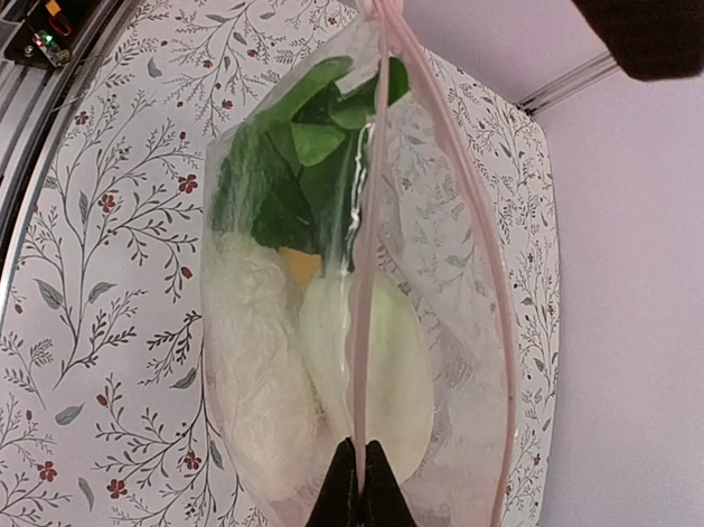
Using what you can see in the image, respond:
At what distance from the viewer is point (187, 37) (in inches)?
13.57

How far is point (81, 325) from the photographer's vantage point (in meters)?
0.26

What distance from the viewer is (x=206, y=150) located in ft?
1.10

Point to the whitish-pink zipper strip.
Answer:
(368, 217)

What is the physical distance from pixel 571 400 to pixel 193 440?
53.8cm

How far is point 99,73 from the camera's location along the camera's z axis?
0.954 feet

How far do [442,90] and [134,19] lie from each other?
43.5 cm

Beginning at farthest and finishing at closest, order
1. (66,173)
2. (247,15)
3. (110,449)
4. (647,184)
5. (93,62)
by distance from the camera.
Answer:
(647,184) → (247,15) → (93,62) → (66,173) → (110,449)

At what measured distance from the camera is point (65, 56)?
0.876ft

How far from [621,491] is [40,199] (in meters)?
0.77

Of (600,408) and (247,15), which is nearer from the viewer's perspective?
(247,15)

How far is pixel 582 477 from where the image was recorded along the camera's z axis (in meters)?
0.45

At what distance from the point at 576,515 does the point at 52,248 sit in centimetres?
74.2

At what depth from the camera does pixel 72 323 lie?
251 millimetres

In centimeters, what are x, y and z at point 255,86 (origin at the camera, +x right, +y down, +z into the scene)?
(-10.5, -19.2, 37.6)

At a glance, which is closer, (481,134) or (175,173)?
(175,173)

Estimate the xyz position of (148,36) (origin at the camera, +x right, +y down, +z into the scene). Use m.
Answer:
(-0.222, -0.245, 0.322)

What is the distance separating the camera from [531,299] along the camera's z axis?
528mm
